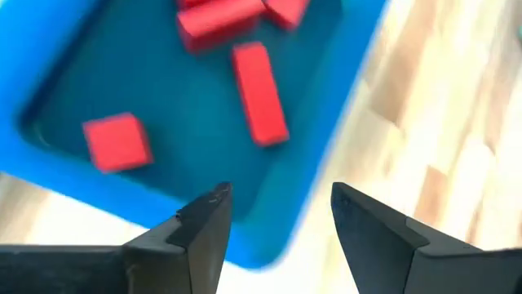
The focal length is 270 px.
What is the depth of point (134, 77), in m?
0.194
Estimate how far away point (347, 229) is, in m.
0.090
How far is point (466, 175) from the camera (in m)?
0.272
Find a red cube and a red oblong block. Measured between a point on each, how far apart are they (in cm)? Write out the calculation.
Red cube: at (117, 142), depth: about 16.7 cm
Red oblong block: at (260, 93), depth: about 20.1 cm
Offset in the image plane: about 9.8 cm
Depth offset = 20.1 - 16.7 = 3.4 cm
Total distance = sqrt(offset in the image plane^2 + depth offset^2) = sqrt(9.8^2 + 3.4^2) = 10.4 cm
